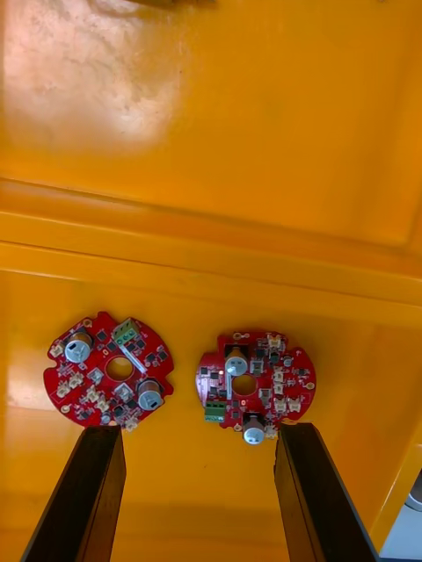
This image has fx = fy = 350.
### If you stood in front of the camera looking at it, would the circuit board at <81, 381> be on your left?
No

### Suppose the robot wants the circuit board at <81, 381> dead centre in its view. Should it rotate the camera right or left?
Left

